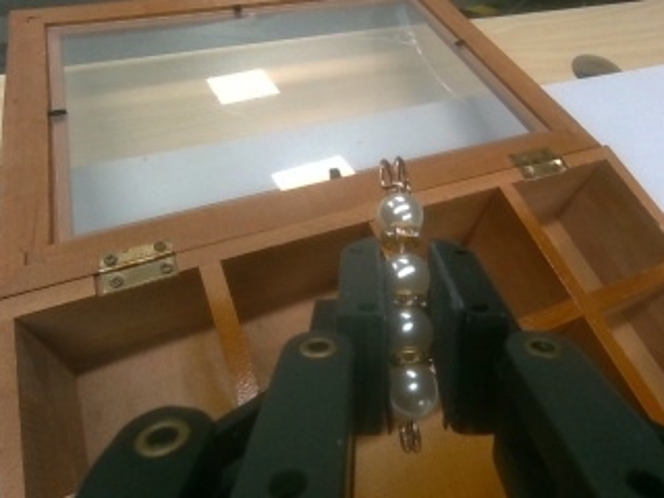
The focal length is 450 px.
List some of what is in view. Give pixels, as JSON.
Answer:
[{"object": "pearl string", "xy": [399, 301]}]

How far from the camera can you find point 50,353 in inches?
6.45

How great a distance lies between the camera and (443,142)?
0.27m

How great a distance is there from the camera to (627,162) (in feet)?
0.91

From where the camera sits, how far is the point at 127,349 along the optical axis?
189 millimetres

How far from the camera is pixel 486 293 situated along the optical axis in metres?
0.08

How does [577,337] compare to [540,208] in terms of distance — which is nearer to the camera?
[577,337]

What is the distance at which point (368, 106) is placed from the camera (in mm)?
286

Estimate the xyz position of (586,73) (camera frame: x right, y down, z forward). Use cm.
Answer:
(20.6, -14.3, 35.1)

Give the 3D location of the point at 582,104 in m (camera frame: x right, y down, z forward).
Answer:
(0.172, -0.099, 0.297)

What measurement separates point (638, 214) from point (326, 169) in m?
0.15

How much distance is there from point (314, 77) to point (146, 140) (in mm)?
112

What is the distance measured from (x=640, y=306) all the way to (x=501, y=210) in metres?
0.09

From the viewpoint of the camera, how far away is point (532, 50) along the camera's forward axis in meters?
0.36

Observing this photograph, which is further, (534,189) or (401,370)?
(534,189)

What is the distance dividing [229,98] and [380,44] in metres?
0.11

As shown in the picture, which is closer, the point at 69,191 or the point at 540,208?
the point at 69,191

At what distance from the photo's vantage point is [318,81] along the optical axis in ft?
0.97
